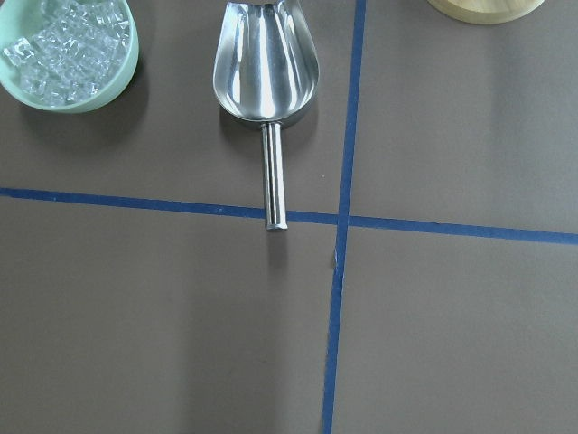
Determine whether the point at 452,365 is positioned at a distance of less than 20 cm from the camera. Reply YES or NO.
NO

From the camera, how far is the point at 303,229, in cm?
39.9 cm

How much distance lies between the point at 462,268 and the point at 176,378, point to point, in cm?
28.6 cm

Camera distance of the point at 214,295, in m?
0.398 m

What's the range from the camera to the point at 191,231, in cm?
40.6 cm

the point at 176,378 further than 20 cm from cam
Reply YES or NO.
YES

